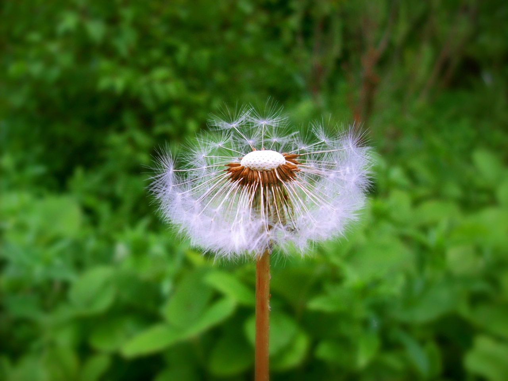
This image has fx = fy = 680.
Could you work out the distance between the leaf at column 174, row 333 and the brown bracts at column 264, row 175? Tell me briefly. Answer: Around 16.3 cm, point to point.
Depth estimate for the leaf at column 174, row 333, please. Tell me briefly. Answer: Looks like 28.2 cm.
What distance separates the white domed receptacle from the camera? Tell me briefly. Answer: That's 13.4 cm.
Now determine: the brown bracts or pixel column 294, row 311, which is farther from the camera? Tell me briefly. Answer: Pixel column 294, row 311 is the farther one.
Check whether the distance from the camera to the dandelion stem is below 20 cm. Answer: yes
Estimate the distance that separates the dandelion stem at column 262, row 315 and the white domed receptacle at column 262, row 160. Tell me briefly. Answer: My estimate is 3.0 cm.
How far apart are pixel column 106, row 287 and pixel column 287, row 304 in real space, point to point? Tell me briefly. Answer: About 9.2 cm.
